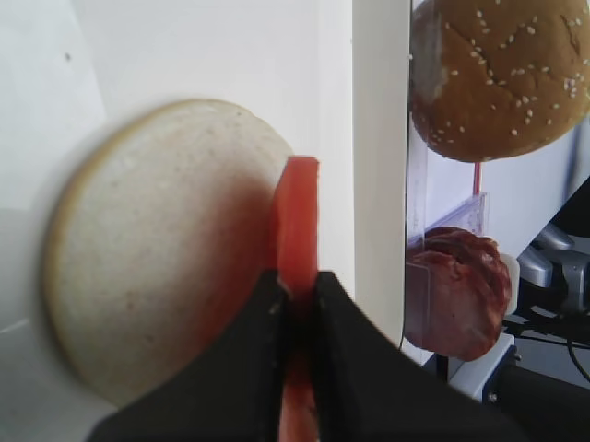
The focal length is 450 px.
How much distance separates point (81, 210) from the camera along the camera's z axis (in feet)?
0.359

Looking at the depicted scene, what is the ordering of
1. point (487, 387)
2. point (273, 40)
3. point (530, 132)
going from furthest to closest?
point (487, 387) → point (530, 132) → point (273, 40)

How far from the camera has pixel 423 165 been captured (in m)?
0.222

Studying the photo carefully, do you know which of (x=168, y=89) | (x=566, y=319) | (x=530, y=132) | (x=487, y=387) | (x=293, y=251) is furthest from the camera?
(x=566, y=319)

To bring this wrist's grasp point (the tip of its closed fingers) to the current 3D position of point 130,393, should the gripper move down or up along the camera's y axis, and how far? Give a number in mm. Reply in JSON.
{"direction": "down", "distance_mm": 25}

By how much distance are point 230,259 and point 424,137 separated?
123mm

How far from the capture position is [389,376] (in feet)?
0.227

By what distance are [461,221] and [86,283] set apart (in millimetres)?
293

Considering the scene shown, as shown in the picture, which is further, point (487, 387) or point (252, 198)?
point (487, 387)

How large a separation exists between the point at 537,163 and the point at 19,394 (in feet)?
1.809

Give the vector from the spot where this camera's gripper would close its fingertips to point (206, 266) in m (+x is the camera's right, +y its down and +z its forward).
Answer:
(-0.028, -0.008, 0.017)

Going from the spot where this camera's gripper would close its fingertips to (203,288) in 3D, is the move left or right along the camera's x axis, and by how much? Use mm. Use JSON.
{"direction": "left", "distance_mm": 29}

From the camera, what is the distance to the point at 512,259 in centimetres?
25.0

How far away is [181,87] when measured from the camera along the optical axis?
5.42 inches

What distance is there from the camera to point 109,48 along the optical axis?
11.9 cm

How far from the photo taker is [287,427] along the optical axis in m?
0.111

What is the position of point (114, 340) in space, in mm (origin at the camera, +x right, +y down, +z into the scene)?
(-47, 37, 118)

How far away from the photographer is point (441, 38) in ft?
0.663

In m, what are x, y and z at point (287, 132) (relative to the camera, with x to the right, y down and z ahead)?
(-0.004, -0.027, 0.179)

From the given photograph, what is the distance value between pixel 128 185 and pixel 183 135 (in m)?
0.021

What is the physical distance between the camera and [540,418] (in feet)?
1.189

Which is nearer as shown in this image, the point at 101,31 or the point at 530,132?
the point at 101,31

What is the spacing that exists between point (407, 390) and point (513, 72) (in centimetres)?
16.7

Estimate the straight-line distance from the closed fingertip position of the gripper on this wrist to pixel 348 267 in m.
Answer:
0.114

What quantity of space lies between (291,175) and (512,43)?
131 millimetres

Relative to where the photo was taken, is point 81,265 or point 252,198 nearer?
point 81,265

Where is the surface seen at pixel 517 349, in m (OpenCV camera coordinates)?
(0.213, 0.144, 0.439)
